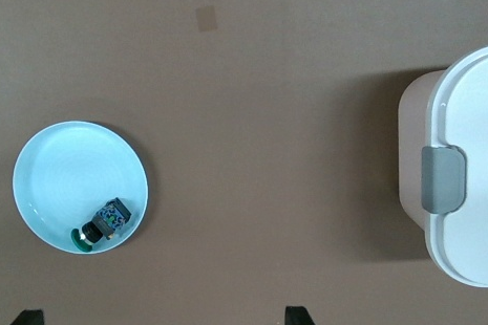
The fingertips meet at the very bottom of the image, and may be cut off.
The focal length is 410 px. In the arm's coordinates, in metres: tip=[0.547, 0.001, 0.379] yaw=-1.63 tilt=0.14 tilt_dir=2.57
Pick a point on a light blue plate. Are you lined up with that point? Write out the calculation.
Light blue plate: pixel (75, 167)
Where the gripper would land: (205, 147)
Offset right in the image ≈ -0.180 m
Offset up in the image ≈ -0.027 m
Image right, in the arm's axes = (cos(yaw), sin(yaw)) = (cos(-1.63), sin(-1.63)) = (-0.059, -0.998)
Image up, in the arm's axes = (-sin(yaw), cos(yaw)) = (0.998, -0.059)
Move = offset right * image right + offset up * image up = -0.180 * (-0.059, -0.998) + (-0.027) * (0.998, -0.059) = (-0.016, 0.181) m
Target = tip + move = (0.547, 0.001) + (-0.016, 0.181) = (0.531, 0.182) m
Length of the move = sqrt((-0.016)^2 + 0.181^2) = 0.182 m
Lined up (within 0.02 m)? 0.182 >= 0.02, so no
